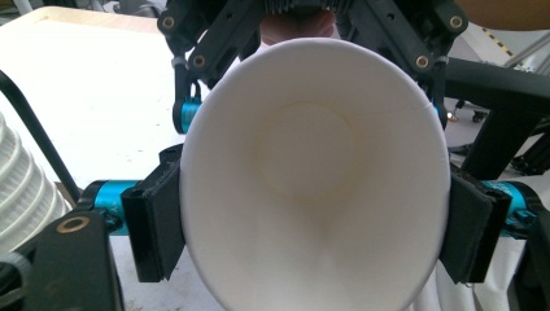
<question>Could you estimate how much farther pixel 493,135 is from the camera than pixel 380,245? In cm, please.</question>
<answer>28.5</answer>
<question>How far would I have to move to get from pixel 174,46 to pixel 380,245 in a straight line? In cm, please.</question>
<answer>11.4</answer>
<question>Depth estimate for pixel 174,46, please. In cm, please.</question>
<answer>12.4</answer>
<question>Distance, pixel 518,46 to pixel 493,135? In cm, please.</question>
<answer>251.2</answer>
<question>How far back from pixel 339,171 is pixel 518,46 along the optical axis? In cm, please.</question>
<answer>204.9</answer>
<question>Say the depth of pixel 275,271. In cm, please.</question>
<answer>7.9</answer>
